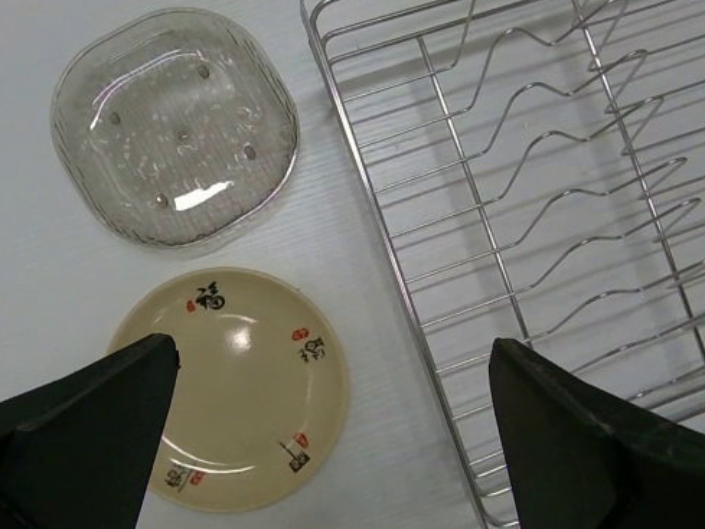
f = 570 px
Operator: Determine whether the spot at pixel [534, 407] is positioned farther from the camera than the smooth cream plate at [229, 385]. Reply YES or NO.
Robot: NO
